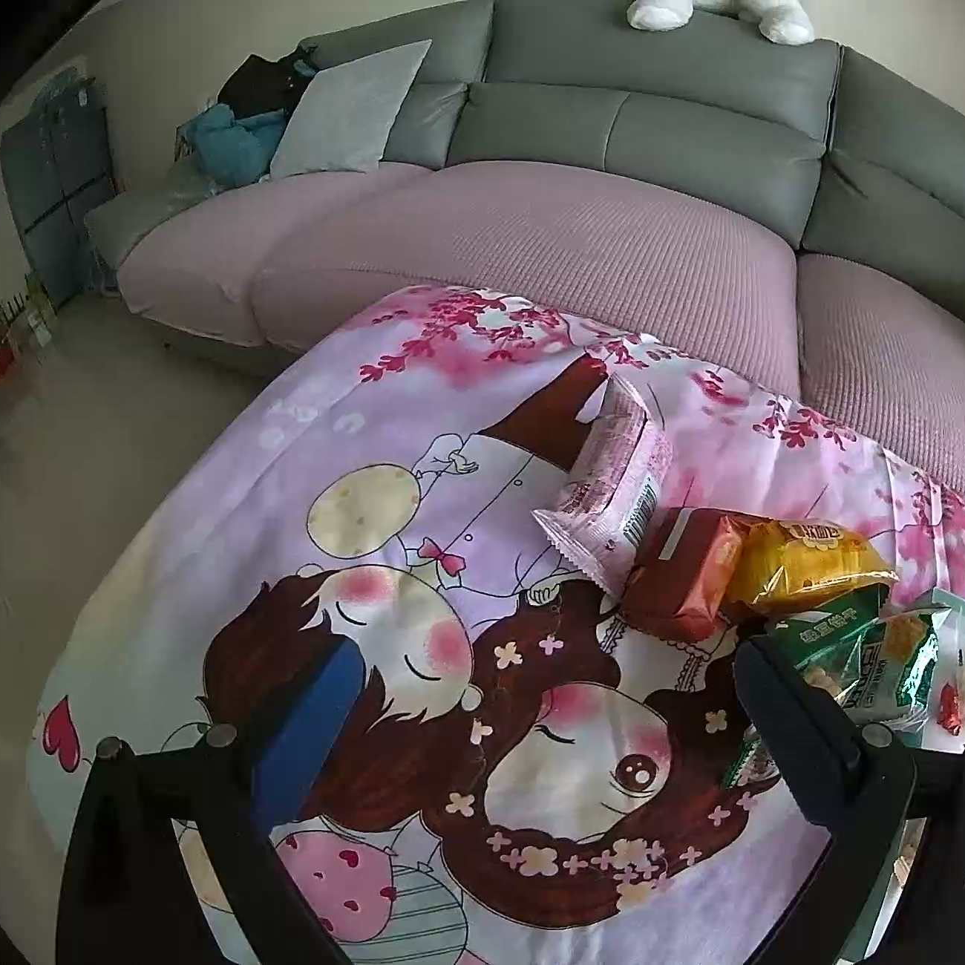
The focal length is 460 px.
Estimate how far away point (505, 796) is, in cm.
17.3
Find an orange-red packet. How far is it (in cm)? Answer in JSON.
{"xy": [684, 574], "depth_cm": 19.6}
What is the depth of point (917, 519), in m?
0.267
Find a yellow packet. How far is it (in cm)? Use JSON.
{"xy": [806, 568], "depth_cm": 19.4}
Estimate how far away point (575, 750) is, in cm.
18.7
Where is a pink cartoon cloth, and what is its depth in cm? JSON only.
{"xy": [398, 564], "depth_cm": 22.3}
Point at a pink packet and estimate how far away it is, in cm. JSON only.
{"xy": [610, 479], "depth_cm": 21.3}
